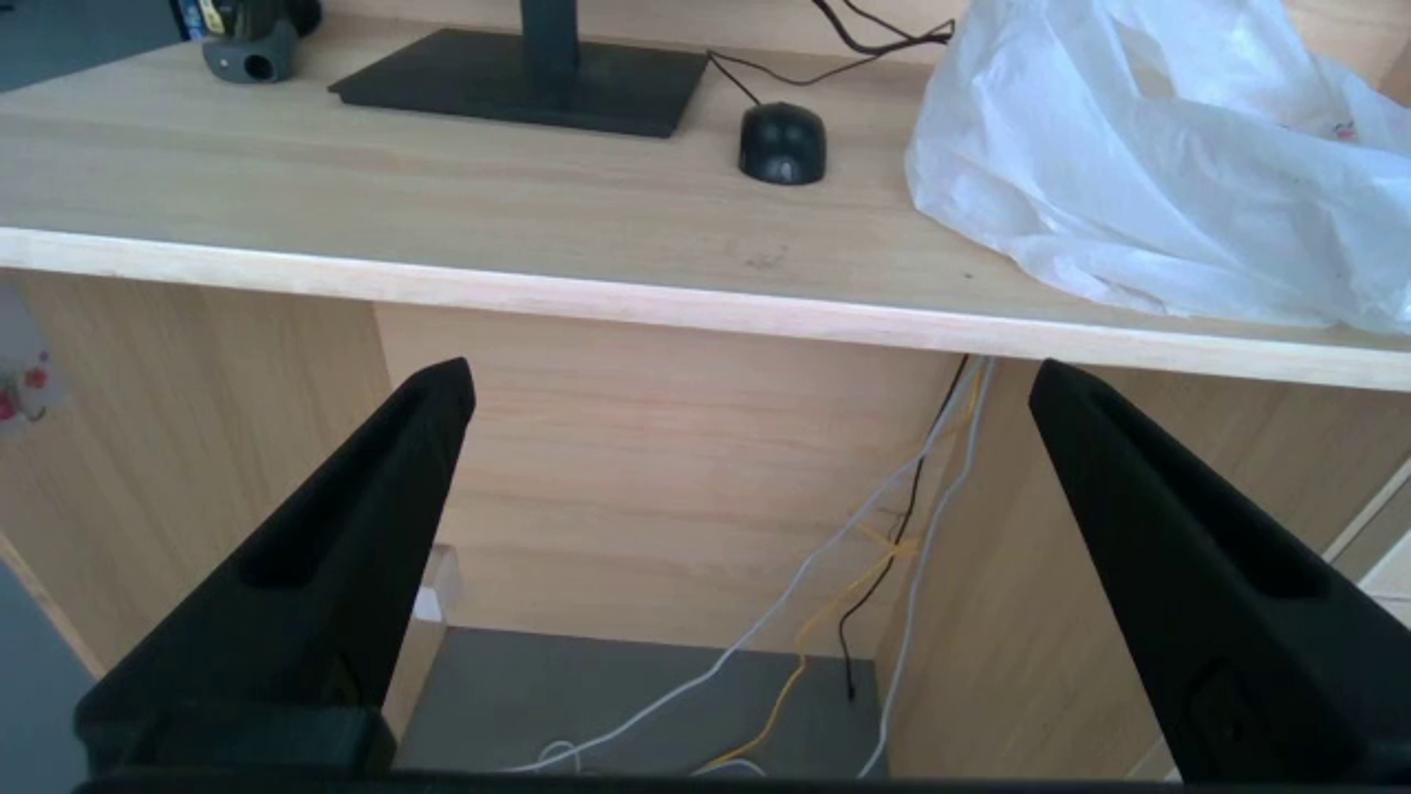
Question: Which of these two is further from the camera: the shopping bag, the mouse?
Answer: the mouse

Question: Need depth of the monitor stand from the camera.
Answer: 485 millimeters

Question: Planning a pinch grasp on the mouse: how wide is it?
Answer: 48 millimeters

